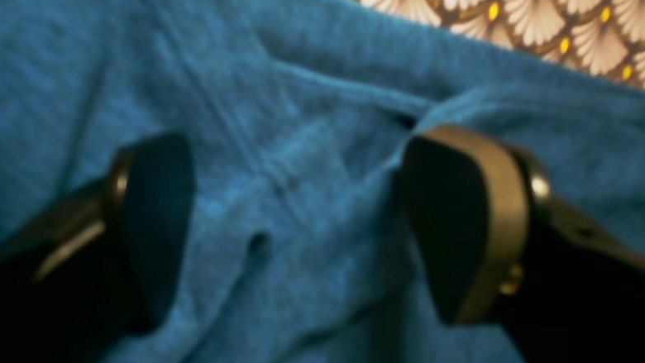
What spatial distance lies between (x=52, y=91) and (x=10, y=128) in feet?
0.034

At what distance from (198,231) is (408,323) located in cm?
6.0

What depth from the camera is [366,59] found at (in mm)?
136

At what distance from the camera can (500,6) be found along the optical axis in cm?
17.0

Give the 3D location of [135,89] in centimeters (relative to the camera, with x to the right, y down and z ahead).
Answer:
(-4.0, -2.0, 9.6)

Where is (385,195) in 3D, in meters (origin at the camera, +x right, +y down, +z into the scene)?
(0.016, 0.004, 0.115)

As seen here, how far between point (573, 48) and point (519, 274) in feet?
0.462

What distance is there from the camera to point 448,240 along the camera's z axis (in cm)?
9.1

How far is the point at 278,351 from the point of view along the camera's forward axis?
0.336 ft

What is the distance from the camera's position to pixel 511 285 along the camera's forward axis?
0.277 ft

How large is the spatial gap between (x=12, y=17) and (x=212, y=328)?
7.5 centimetres

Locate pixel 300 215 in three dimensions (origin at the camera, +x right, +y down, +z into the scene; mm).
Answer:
(-5, 8, 106)

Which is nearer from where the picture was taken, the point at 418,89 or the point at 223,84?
the point at 223,84

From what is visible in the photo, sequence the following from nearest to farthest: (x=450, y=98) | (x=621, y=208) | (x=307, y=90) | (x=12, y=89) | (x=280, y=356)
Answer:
1. (x=12, y=89)
2. (x=280, y=356)
3. (x=307, y=90)
4. (x=450, y=98)
5. (x=621, y=208)

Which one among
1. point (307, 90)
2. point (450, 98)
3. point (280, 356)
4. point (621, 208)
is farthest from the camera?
point (621, 208)

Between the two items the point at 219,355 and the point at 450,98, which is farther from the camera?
the point at 450,98

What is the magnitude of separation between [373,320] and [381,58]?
77 millimetres

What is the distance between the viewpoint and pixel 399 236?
0.117 meters

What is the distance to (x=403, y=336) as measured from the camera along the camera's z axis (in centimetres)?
11.8

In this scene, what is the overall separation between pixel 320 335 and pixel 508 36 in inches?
5.18

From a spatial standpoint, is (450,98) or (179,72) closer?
(179,72)

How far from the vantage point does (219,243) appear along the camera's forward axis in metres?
0.098

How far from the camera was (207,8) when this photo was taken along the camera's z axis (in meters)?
0.099
